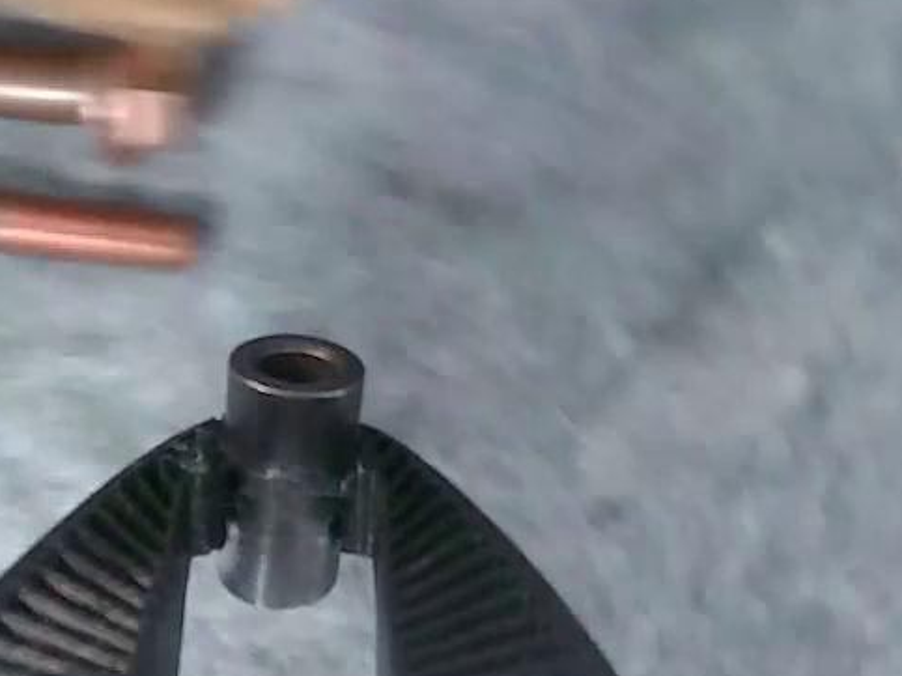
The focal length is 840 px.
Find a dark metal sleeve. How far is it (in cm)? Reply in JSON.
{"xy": [294, 389], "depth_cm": 10.3}
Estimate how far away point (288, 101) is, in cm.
12.4
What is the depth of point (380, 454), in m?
0.115
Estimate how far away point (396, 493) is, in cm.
10.8
